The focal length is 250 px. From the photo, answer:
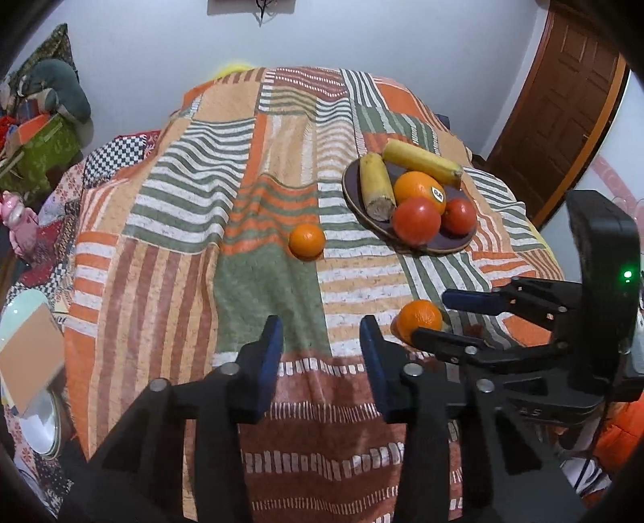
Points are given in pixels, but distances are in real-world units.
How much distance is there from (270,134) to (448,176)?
10.86 inches

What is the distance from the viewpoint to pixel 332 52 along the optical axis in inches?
37.81

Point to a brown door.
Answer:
[560,108]

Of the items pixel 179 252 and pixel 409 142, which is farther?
pixel 409 142

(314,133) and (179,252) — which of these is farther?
(314,133)

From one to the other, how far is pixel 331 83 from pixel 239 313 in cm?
58.5

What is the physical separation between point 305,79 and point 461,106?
161.0cm

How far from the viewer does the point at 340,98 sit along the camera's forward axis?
0.458 m

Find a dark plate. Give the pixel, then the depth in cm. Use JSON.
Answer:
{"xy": [350, 188], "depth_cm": 29.6}

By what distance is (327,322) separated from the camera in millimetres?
196

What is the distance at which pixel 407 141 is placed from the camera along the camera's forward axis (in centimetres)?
42.9

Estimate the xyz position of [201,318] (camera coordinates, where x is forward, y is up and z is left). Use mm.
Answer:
(179, -47, 98)

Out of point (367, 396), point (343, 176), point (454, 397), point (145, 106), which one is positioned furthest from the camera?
point (145, 106)

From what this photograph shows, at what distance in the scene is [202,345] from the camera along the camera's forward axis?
0.532 feet

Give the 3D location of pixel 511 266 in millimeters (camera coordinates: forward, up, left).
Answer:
(265, -9, -255)

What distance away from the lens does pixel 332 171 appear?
312mm

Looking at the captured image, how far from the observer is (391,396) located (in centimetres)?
6.9

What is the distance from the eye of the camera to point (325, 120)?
1.369ft

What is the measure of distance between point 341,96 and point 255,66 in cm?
85.0
